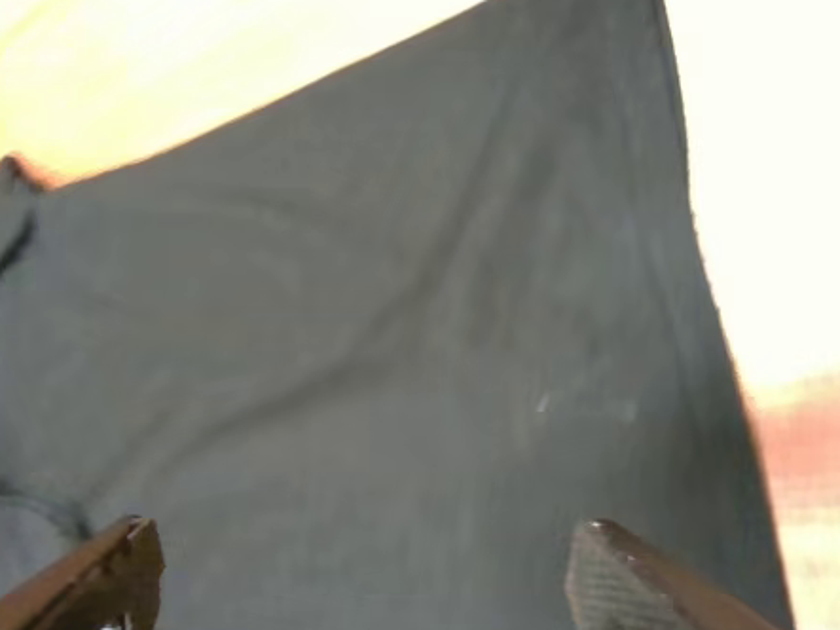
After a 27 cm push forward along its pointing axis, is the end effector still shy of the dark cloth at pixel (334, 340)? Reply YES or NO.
NO

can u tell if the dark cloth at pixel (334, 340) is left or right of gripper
left

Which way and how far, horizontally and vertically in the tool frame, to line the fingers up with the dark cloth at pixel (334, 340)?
left 1.6 cm, down 6.2 cm

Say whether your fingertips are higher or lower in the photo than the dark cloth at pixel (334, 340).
lower

